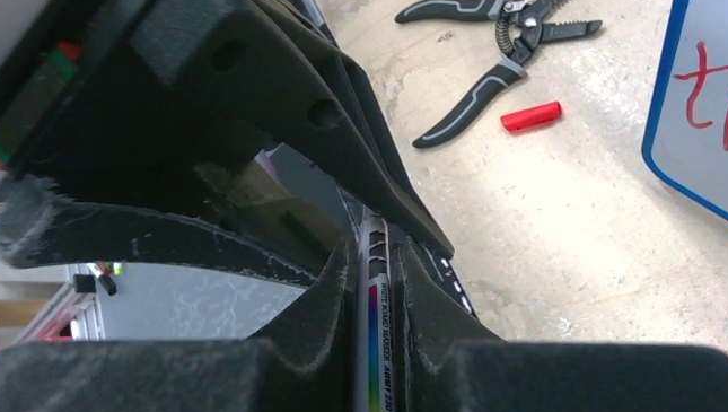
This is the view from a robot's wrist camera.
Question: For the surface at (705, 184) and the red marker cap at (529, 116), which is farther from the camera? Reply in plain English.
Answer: It's the red marker cap at (529, 116).

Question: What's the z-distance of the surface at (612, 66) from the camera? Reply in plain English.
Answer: Around 32.0 cm.

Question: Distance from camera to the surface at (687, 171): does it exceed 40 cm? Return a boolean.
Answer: False

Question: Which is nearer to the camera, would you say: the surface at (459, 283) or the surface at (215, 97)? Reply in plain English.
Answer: I'd say the surface at (215, 97).

